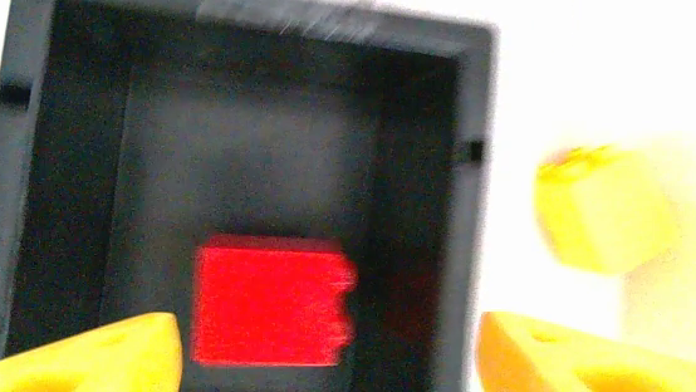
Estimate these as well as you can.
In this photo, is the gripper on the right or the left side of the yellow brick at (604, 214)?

left

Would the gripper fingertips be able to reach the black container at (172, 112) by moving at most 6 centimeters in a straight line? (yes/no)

no

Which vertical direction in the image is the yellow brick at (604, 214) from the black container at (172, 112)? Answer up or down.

down

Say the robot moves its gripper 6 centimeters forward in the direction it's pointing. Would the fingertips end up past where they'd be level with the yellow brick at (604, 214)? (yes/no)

no

